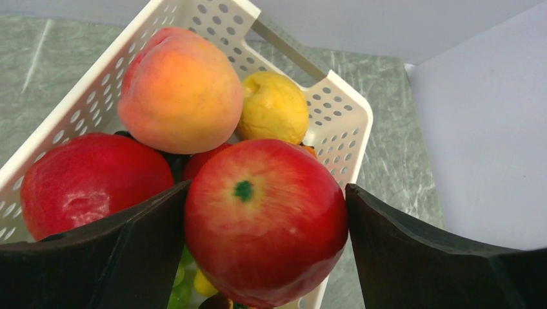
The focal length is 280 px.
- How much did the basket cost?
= Can't tell from the photo.
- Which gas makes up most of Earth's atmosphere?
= Nitrogen makes up most of Earth's atmosphere.
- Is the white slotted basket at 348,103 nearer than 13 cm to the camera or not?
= nope
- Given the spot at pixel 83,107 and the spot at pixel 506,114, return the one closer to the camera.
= spot at pixel 83,107
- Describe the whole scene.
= A dark two-sided gripper grasps a large, glossy red round object with a green spot on it. Beneath it, a pale basket with oval holes contains colorful fruit-like items, including a peach-colored one, a yellow one and another red one. The basket sits on a mottled gray-green surface, with plain pale areas along the top and right.
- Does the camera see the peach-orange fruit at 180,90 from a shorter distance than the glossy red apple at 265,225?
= nope
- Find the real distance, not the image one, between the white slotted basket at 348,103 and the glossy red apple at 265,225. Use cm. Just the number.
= 20.8
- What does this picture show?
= A gripper holds a shiny red, round fruit-like object over a pale basket containing other fruit-like items.
